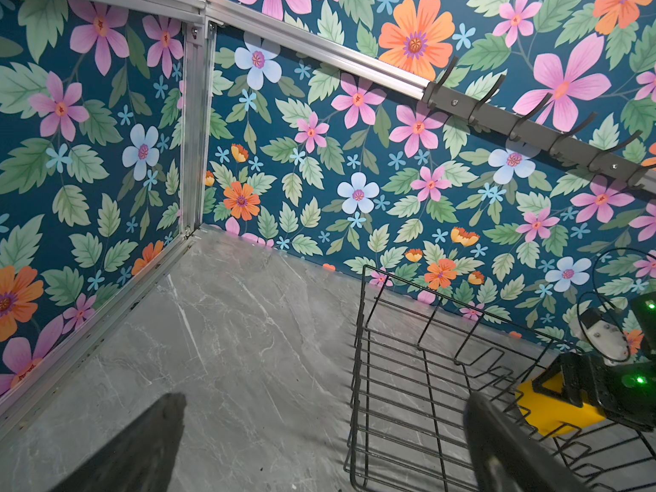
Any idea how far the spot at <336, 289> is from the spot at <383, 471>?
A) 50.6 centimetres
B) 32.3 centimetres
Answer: B
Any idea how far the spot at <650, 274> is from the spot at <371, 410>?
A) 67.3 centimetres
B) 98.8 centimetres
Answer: A
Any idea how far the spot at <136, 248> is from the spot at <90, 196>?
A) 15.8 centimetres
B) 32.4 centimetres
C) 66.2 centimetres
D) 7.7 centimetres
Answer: A
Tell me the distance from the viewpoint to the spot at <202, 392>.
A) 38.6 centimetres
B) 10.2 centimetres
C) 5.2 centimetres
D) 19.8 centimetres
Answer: A
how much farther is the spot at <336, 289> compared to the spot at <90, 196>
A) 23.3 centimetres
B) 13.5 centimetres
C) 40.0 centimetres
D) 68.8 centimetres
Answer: A
